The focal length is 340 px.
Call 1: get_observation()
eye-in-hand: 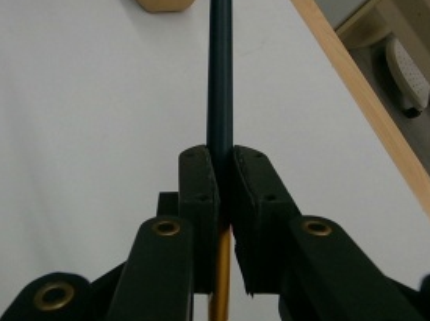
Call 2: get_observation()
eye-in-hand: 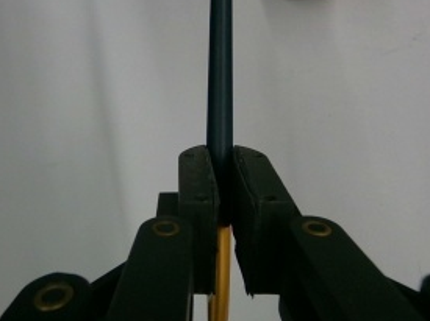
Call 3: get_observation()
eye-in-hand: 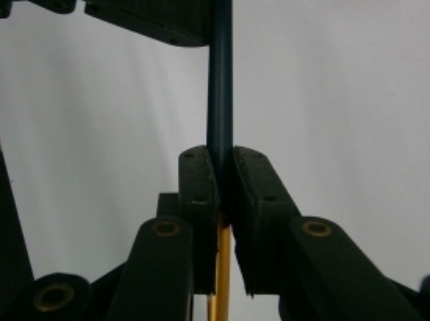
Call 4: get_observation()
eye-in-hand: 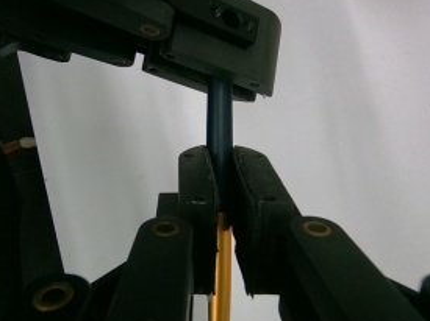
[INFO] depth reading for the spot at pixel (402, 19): 0.26 m
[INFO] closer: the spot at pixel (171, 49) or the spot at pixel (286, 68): The spot at pixel (171, 49)
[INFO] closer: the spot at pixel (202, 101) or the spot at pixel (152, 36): The spot at pixel (152, 36)
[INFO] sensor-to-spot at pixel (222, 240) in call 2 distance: 0.09 m
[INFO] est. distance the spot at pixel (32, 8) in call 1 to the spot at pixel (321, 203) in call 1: 0.30 m
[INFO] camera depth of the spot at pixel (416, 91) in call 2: 0.32 m
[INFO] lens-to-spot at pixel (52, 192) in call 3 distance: 0.24 m
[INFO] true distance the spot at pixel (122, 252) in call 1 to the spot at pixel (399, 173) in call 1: 0.35 m
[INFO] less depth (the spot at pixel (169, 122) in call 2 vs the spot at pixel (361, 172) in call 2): The spot at pixel (169, 122) in call 2
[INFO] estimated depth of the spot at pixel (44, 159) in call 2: 0.21 m
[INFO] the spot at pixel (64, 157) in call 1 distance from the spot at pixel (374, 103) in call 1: 0.43 m
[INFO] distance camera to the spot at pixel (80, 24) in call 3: 0.24 m
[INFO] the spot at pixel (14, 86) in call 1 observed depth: 0.22 m
